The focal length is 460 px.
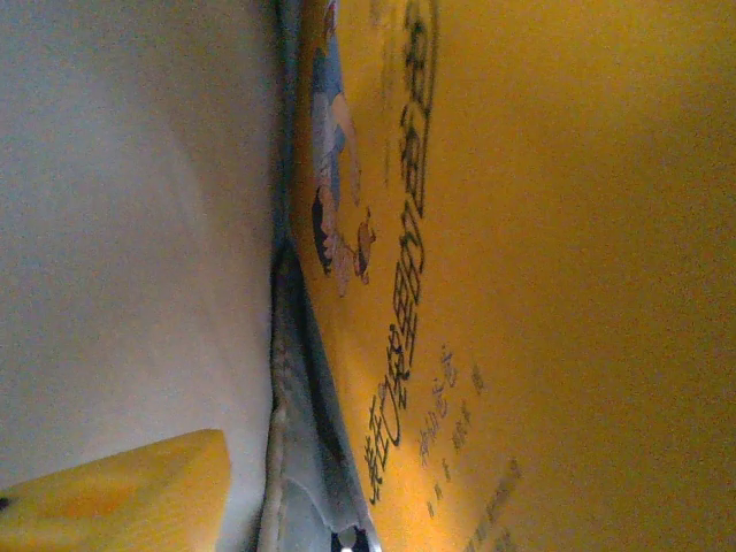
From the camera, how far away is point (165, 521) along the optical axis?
0.067 m

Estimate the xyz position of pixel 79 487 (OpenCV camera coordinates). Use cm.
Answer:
(-4.5, 3.2, 7.0)

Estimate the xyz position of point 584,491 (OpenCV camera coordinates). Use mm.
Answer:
(31, 31, 65)

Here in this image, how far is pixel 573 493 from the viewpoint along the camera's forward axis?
0.222 ft

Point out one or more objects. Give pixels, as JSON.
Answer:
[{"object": "yellow book", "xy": [552, 288]}]

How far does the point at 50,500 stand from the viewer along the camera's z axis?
0.065m

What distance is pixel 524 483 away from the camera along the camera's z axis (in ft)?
0.260

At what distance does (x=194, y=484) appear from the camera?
0.077 metres

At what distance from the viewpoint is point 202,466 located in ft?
0.264

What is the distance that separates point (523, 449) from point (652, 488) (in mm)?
23

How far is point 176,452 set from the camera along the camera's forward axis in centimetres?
8.0

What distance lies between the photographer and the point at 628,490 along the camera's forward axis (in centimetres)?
6.0
